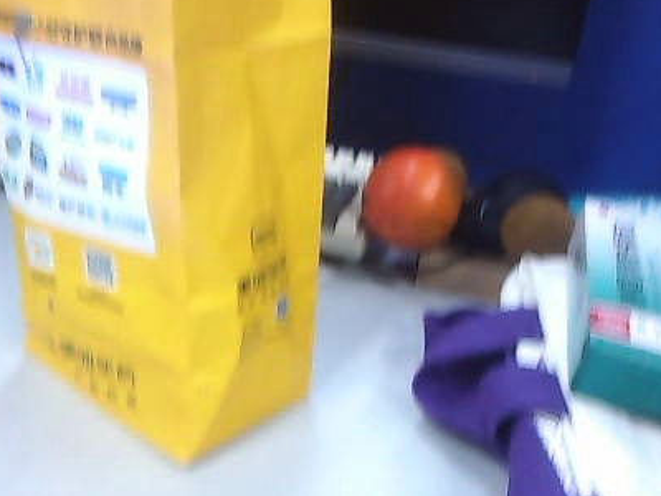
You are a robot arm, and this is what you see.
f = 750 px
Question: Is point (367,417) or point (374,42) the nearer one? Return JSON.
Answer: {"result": "point (367,417)"}

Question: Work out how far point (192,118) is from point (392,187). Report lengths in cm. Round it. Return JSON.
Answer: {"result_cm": 27}

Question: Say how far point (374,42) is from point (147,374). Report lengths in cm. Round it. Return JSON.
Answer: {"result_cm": 32}

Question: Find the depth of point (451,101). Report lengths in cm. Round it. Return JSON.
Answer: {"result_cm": 69}

